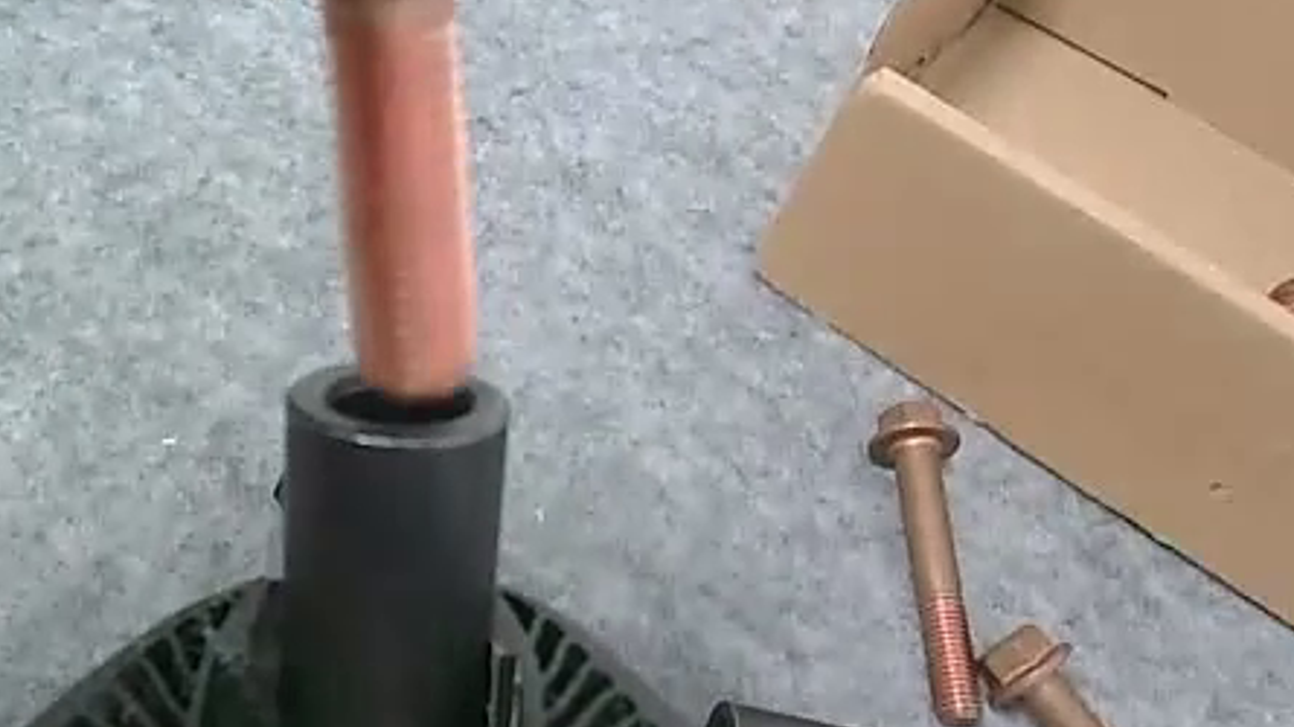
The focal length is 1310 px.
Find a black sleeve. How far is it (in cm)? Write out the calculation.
Pixel: (388, 577)
Edges: (281, 585), (499, 598)
Size in pixels = sqrt((499 - 281)^2 + (598 - 585)^2) = 218 px
Real size ≈ 2.0 cm
Depth = focal length * real size / size in pixels = 1310 * 2.0 / 218 = 12.0 cm
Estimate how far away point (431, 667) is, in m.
0.12
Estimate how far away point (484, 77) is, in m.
0.37
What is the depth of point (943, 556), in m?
0.29
